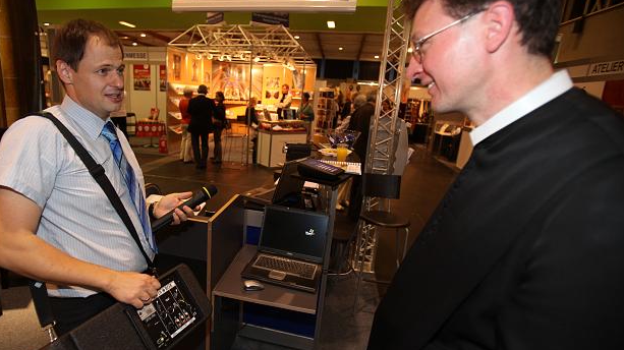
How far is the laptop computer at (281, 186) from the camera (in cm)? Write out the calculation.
Opposite edges: (245, 193), (302, 193)
True span ≈ 36.7 cm
Span in the image = 302 − 245 = 57 px
Focal length ≈ 330 px
Distance from the camera = focal length × true span / span in the image = 330 × 36.7 / 57 = 212.5 cm
